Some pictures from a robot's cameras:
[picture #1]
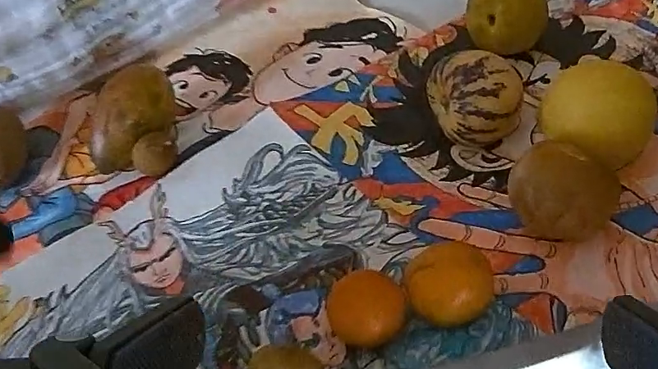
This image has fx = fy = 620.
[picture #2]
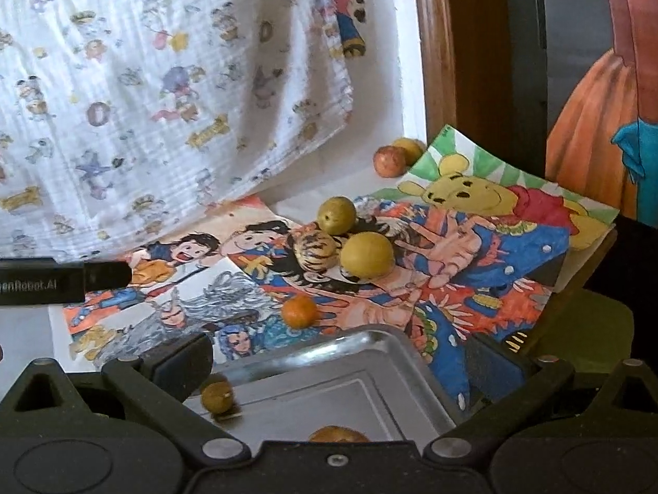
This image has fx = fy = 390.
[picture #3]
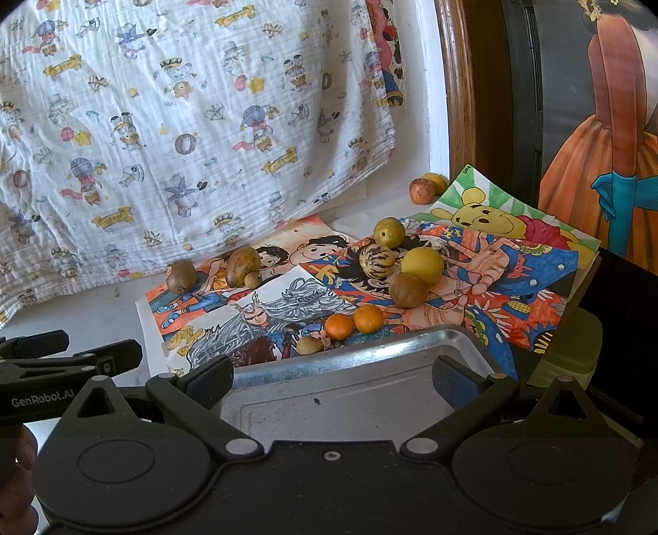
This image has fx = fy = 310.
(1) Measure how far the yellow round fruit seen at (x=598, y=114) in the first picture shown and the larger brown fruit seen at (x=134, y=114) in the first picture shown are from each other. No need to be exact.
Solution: Around 27 cm.
